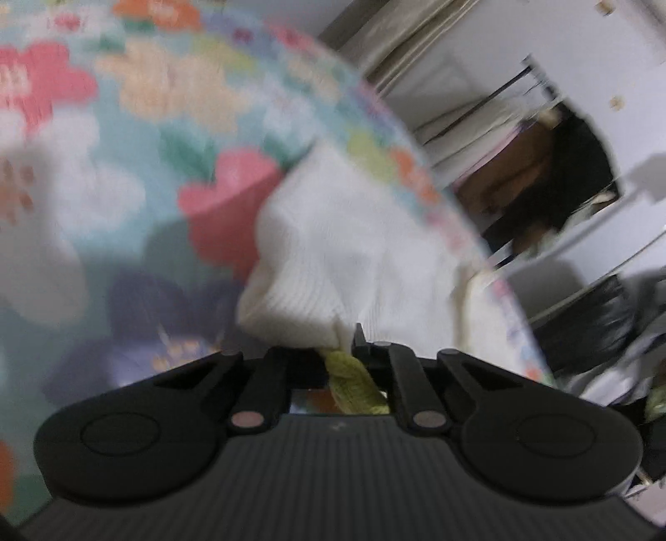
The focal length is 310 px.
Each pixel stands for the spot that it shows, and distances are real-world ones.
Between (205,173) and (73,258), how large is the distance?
0.125m

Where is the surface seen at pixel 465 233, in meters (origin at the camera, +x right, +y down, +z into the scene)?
(0.308, -0.063, 0.695)

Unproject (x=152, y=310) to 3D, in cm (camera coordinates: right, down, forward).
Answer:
(-10.0, 2.8, 14.8)

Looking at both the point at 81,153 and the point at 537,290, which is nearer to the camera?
the point at 81,153

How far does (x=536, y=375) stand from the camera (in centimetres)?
63.2

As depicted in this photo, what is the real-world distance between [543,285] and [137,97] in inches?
62.59

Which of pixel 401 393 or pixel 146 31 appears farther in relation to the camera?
pixel 146 31

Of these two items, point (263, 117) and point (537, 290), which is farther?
point (537, 290)

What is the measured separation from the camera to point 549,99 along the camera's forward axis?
33.99 inches

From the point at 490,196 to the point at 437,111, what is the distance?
568 mm

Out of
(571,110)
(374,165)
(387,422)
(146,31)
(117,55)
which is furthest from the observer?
(571,110)

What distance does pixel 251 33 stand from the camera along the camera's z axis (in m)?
0.451

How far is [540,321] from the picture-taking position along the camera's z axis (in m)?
1.052

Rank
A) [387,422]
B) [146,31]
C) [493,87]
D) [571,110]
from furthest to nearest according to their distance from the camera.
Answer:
1. [493,87]
2. [571,110]
3. [146,31]
4. [387,422]

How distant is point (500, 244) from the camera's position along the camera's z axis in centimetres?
101.1

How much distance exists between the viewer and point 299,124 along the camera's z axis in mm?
376

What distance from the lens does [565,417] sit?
5.0 cm

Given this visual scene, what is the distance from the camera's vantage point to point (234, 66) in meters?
0.340

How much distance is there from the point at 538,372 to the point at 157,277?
86.1 cm

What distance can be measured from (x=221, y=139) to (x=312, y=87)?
31.6 centimetres

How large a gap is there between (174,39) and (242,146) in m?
0.204

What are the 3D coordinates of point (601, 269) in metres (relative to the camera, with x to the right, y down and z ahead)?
(1.273, 0.046, 1.081)

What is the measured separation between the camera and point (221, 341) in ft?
0.560
